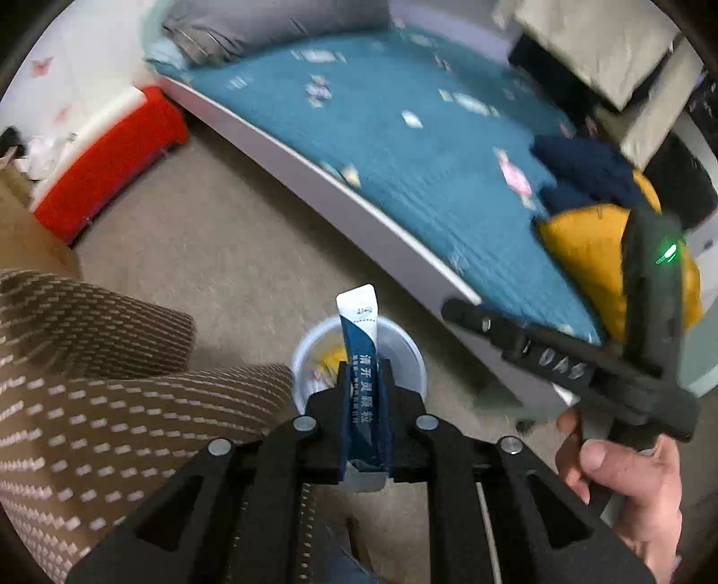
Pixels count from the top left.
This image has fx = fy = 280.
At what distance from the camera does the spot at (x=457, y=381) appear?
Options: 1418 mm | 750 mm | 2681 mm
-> 750 mm
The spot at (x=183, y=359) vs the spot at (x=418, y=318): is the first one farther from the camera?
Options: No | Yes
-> No
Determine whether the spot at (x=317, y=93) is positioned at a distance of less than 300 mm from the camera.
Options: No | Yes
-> No
